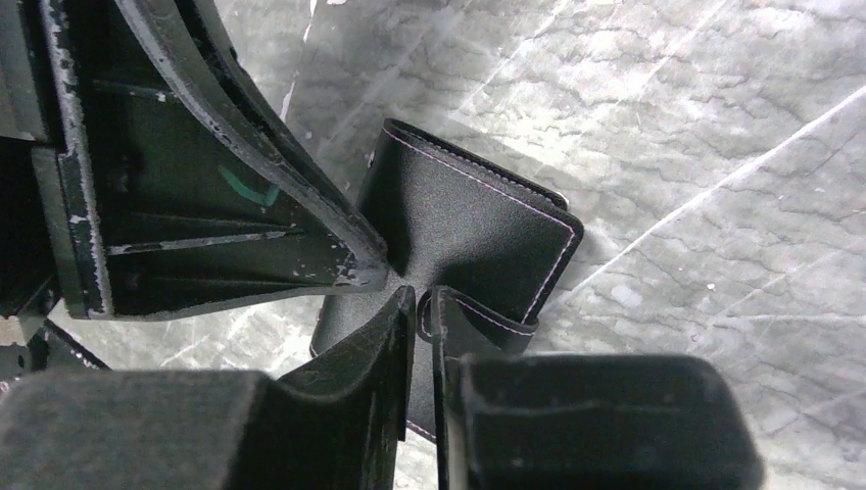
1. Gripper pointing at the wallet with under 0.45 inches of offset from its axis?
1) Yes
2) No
2
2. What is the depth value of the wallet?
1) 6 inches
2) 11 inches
1
